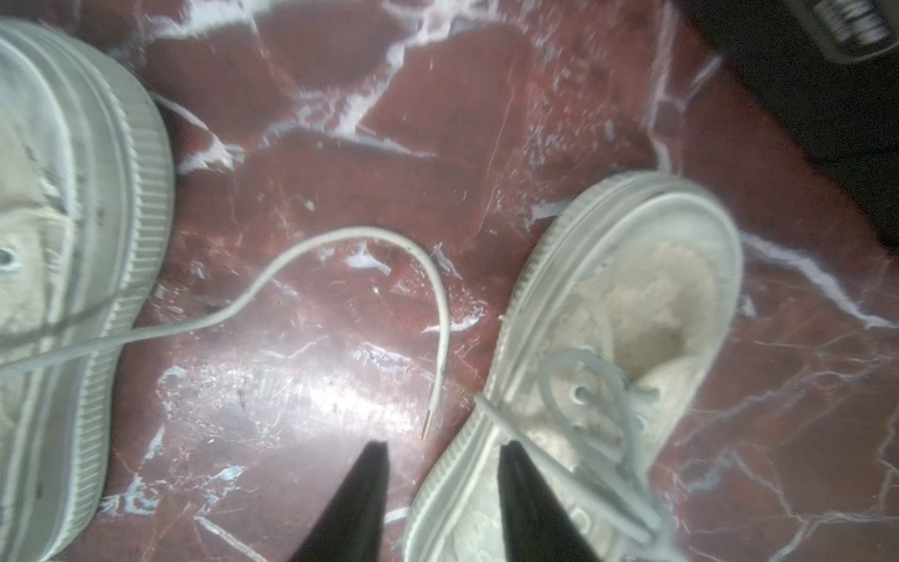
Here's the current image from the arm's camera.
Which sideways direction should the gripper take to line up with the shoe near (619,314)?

right

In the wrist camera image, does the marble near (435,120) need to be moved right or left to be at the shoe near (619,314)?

right

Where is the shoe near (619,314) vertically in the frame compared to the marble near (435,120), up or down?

down

